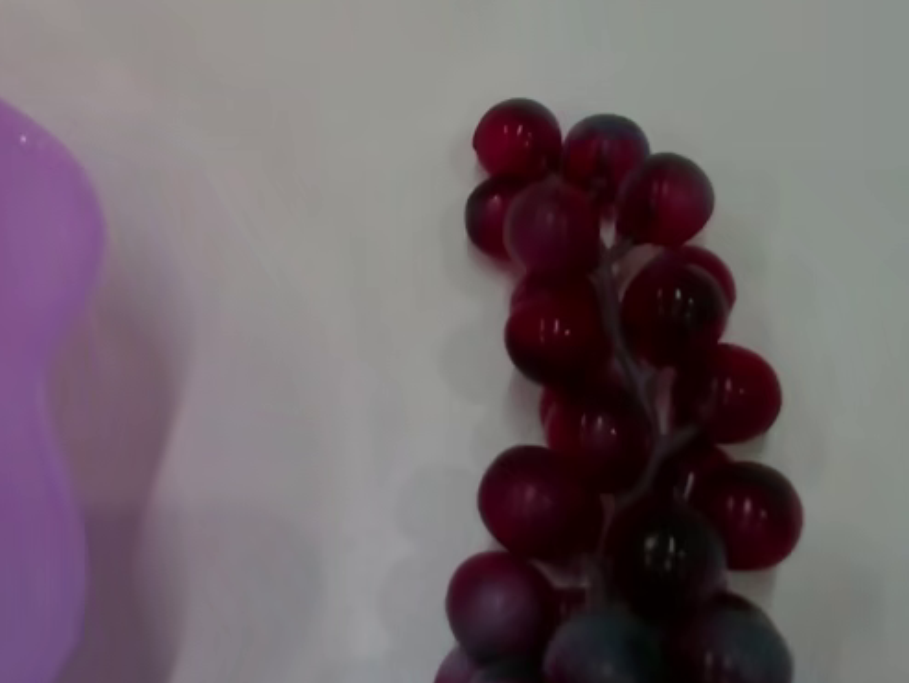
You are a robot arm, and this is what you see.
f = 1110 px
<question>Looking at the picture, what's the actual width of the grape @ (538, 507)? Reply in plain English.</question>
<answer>The true width of the grape @ (538, 507) is 0.9 inches.</answer>
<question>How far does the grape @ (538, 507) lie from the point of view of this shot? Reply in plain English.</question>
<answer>From the lens, the grape @ (538, 507) is about 8.5 inches away.</answer>
